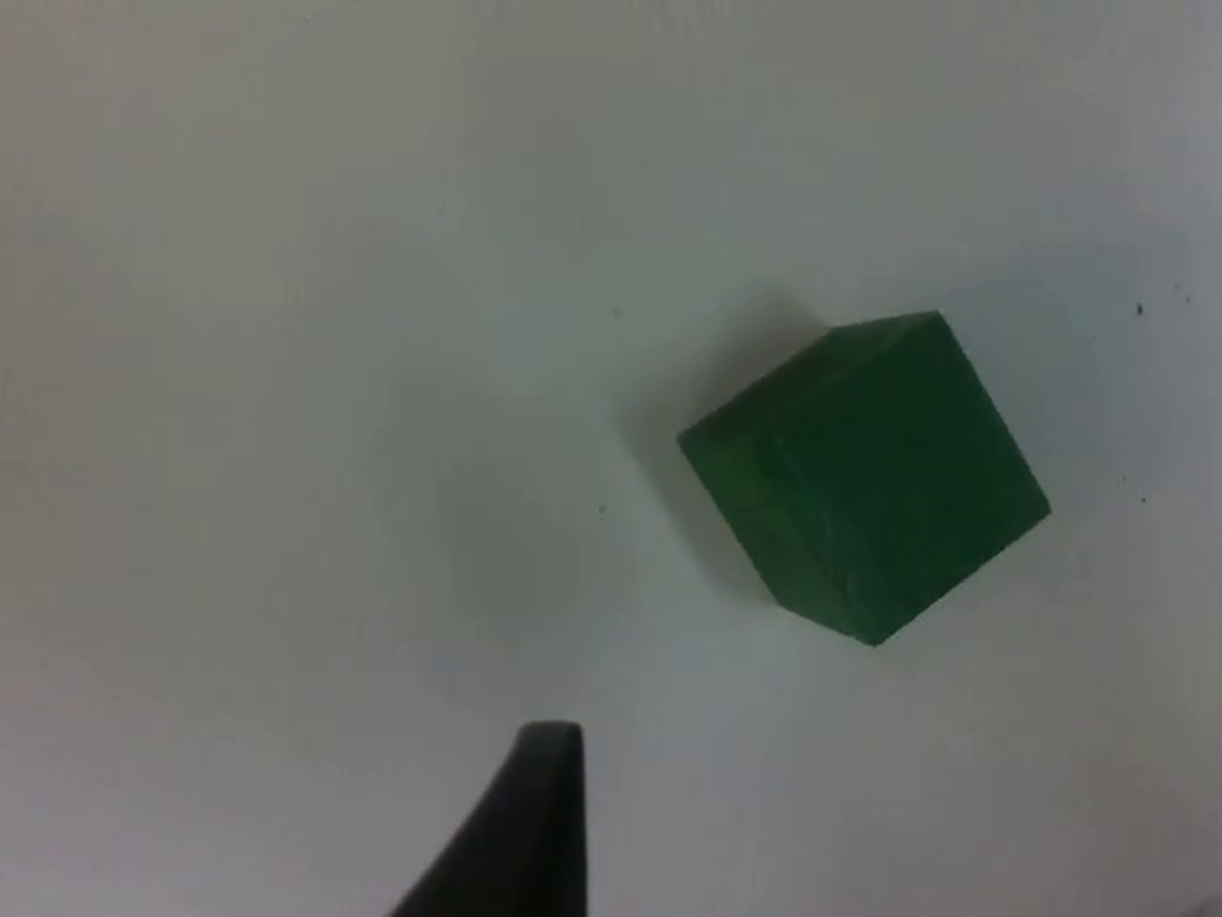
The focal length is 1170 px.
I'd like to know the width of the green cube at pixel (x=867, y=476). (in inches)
2.5 in
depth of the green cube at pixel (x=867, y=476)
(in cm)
23.3 cm
